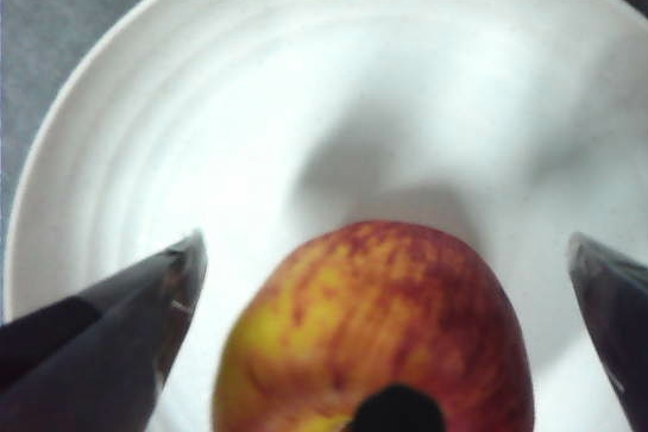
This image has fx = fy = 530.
The camera sees the apple at a depth of 97 millimeters.
The left-right offset of the apple with respect to the end effector is 2 millimeters left.
